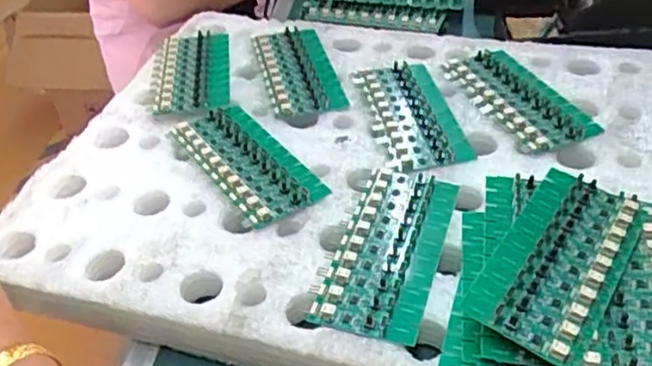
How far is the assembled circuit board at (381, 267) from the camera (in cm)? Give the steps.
Edge pixels: (404, 173), (358, 335)
True span: about 10.7 cm
Span in the image = sqrt((404 - 358)^2 + (335 - 173)^2) = 168 px
Focal length: about 670 px
Depth = focal length * true span / span in the image = 670 * 10.7 / 168 = 42.7 cm
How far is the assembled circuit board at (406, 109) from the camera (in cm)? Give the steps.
Edge pixels: (395, 61), (443, 165)
True span: about 9.1 cm
Span in the image = sqrt((443 - 395)^2 + (165 - 61)^2) = 115 px
Depth = focal length * true span / span in the image = 670 * 9.1 / 115 = 53.0 cm
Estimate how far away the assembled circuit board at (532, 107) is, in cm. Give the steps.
Edge pixels: (441, 64), (603, 131)
True span: about 14.0 cm
Span in the image = sqrt((603 - 441)^2 + (131 - 64)^2) = 175 px
Depth = focal length * true span / span in the image = 670 * 14.0 / 175 = 53.6 cm
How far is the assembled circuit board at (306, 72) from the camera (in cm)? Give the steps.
Edge pixels: (286, 27), (313, 113)
True span: about 8.0 cm
Span in the image = sqrt((313 - 286)^2 + (113 - 27)^2) = 90 px
Depth = focal length * true span / span in the image = 670 * 8.0 / 90 = 59.6 cm
